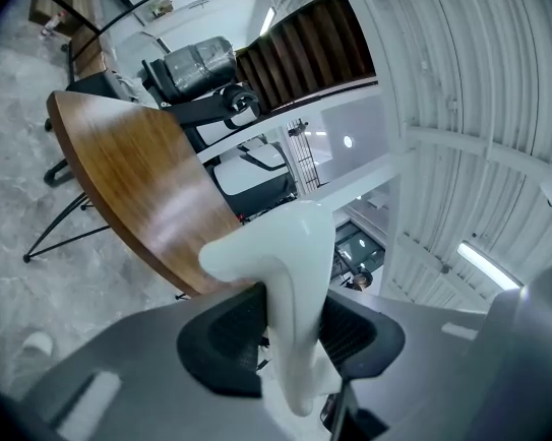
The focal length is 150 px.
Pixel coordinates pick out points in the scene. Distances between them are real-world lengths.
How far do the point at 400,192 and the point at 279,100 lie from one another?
2411 millimetres

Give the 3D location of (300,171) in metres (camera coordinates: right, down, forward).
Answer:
(1.124, -2.307, 6.861)

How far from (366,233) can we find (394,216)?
510.8cm

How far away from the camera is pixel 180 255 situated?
302 mm

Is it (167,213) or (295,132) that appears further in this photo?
(295,132)

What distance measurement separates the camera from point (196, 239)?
0.389 meters

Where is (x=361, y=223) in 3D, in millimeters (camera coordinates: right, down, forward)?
(3970, 154, 6537)

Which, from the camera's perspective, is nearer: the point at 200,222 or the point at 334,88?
the point at 200,222

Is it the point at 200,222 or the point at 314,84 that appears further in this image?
the point at 314,84

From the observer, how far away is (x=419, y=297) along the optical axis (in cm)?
242.7

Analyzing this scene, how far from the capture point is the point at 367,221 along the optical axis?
255.84 inches

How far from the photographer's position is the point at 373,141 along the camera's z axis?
421.5 cm

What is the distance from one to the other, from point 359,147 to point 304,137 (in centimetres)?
239.9

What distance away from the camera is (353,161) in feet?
18.334

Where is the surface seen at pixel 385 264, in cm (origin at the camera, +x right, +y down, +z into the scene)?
(245.8, 104.1, 293.7)

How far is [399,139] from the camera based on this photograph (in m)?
1.308

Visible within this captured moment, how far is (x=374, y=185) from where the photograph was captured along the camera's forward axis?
4.864 feet

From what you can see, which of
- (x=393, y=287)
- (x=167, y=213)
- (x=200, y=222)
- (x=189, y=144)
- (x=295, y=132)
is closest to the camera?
(x=167, y=213)

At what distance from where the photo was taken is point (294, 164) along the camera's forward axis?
6523 millimetres

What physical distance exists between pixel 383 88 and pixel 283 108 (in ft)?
5.516

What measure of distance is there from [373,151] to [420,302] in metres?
4.794

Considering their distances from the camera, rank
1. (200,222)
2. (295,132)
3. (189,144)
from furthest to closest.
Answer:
(295,132) > (189,144) > (200,222)

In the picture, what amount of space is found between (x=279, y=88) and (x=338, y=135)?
4.681 m
